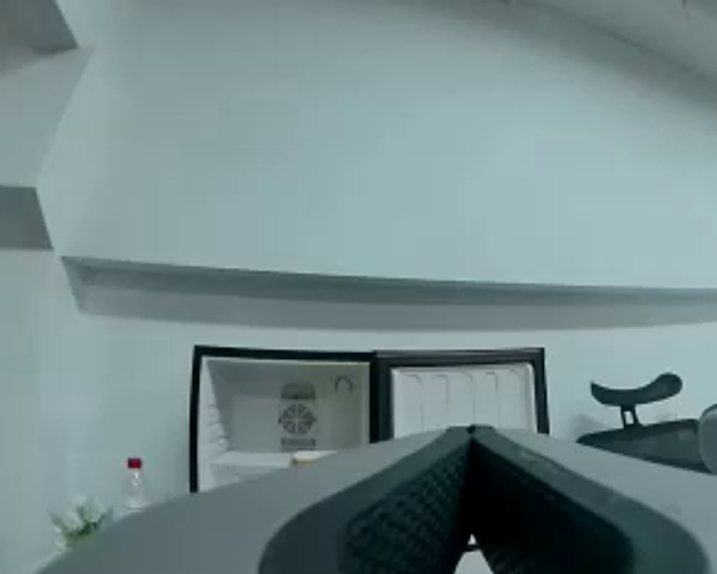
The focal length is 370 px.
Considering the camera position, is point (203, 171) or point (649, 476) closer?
point (649, 476)

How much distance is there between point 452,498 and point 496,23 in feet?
6.427

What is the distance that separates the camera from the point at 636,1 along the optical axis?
129.4 centimetres

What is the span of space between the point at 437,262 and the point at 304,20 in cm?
110.2

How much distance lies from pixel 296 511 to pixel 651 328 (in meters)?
1.797

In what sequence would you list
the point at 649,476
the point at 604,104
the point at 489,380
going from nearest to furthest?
1. the point at 649,476
2. the point at 489,380
3. the point at 604,104

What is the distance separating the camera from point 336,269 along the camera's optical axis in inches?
43.69

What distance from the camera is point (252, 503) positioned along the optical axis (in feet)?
0.253

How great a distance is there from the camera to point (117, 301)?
3.861 feet

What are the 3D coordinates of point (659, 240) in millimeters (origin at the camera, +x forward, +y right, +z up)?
(1256, 1284, 186)

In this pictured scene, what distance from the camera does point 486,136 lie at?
126.8cm

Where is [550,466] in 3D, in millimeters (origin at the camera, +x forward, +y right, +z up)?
(76, 43, -44)

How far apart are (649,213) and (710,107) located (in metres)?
1.317

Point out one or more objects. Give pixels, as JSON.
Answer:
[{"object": "distant fridge", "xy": [360, 410]}]

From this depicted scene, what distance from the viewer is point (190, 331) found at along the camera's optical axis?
3.866ft

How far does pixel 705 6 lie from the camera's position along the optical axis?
122.0cm

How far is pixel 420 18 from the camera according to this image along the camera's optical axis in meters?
1.373

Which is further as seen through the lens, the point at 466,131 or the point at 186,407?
the point at 466,131
